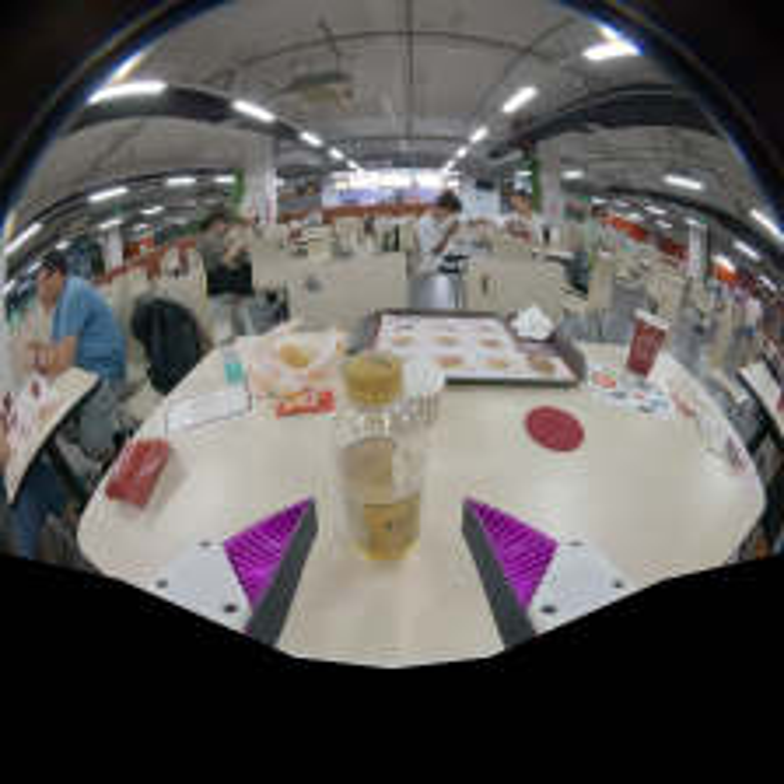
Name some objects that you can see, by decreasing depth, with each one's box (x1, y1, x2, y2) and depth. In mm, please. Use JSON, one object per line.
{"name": "black backpack", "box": [130, 298, 200, 396], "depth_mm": 889}
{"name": "crumpled white napkin", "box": [511, 304, 553, 340], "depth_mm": 609}
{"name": "black serving tray", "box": [346, 308, 588, 385], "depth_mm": 579}
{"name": "small clear bottle", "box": [220, 336, 245, 385], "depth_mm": 467}
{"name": "red paper cup", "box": [626, 312, 668, 378], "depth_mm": 430}
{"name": "white paper card", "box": [164, 382, 256, 438], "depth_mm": 429}
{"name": "red sauce packet", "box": [276, 388, 332, 416], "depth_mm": 425}
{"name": "crumpled food wrapper", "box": [252, 318, 346, 399], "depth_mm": 415}
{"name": "red coaster", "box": [525, 406, 584, 452], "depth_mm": 381}
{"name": "small clear bottle", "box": [332, 350, 427, 560], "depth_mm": 165}

